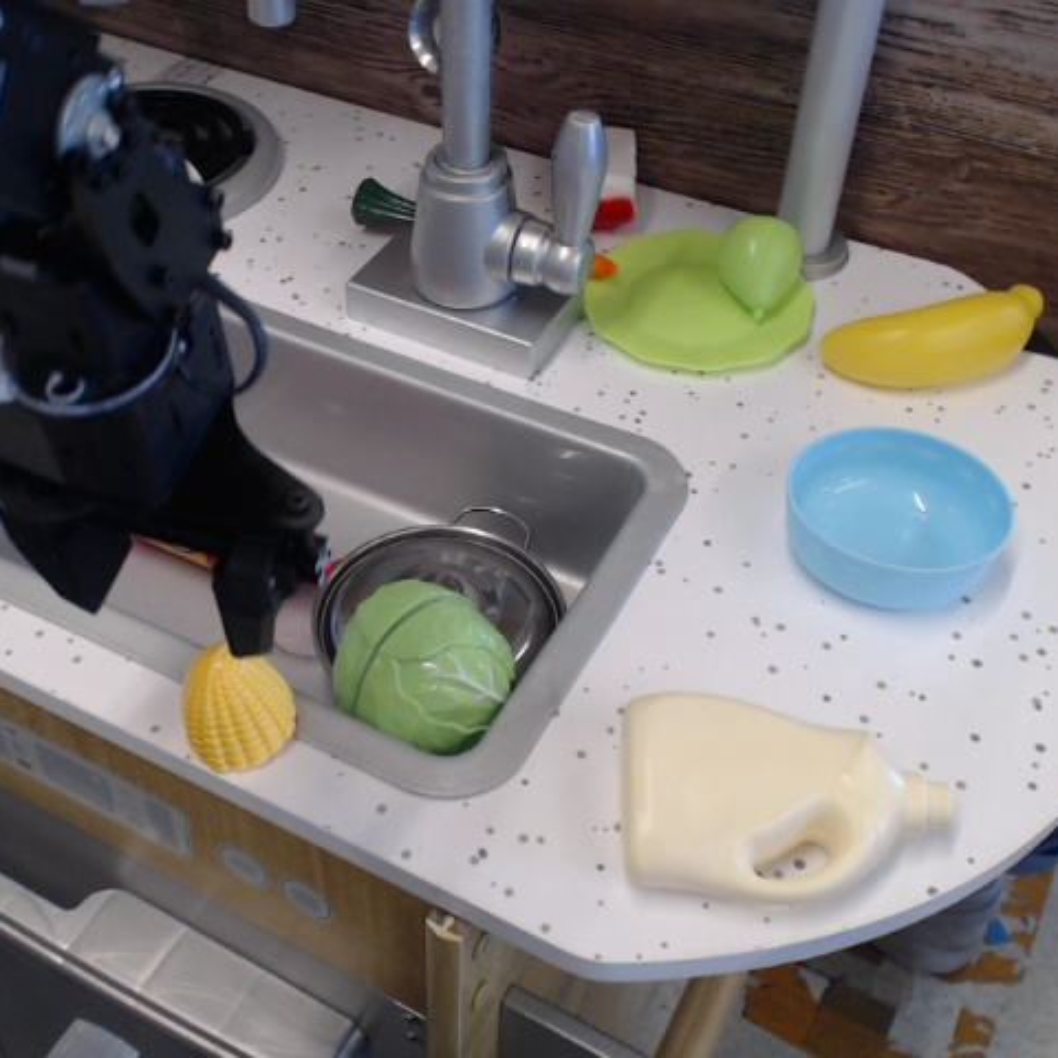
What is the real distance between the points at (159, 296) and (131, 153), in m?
0.04
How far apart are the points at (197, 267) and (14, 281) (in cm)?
4.0
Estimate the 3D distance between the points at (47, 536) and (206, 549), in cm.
4.4
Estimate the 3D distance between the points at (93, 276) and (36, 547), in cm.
11.6
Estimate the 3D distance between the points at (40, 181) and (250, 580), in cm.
12.8
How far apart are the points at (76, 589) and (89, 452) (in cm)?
7.4
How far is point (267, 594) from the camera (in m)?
0.35
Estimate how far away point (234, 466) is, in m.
0.34
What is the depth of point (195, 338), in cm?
32.3
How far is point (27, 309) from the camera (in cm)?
28.0
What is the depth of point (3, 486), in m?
0.35
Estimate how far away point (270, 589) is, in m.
0.35
